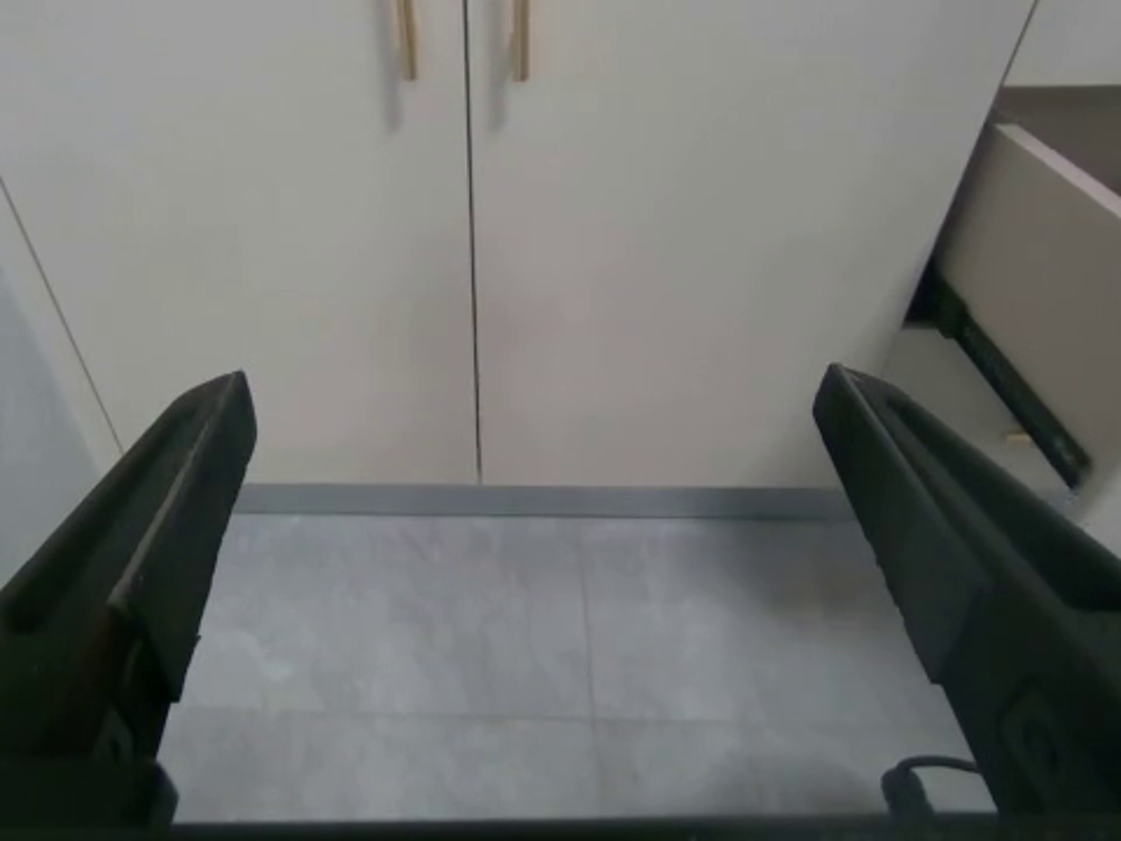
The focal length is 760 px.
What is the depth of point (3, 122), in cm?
62.4
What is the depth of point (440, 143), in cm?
64.0
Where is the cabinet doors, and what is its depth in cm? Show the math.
Pixel: (456, 211)
Opposite edges: (26, 241), (470, 241)
Apparent size = 470 - 26 = 444 px
Physical size ≈ 41.8 cm
Distance from the camera = focal length * physical size / apparent size = 760 * 41.8 / 444 = 71.5 cm
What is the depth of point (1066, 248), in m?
0.550
